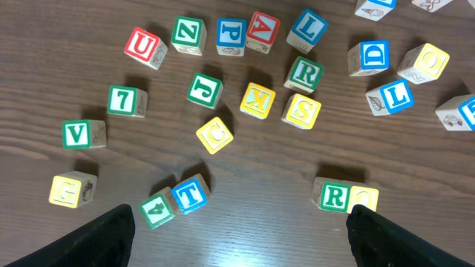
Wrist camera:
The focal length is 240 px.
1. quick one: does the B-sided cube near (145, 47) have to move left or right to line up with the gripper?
right
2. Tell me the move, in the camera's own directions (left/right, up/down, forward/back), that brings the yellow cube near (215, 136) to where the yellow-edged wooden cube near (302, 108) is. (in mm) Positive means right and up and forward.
(+91, +29, -1)
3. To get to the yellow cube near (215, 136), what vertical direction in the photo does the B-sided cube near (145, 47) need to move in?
down
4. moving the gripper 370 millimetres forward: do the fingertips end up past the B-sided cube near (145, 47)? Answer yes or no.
yes
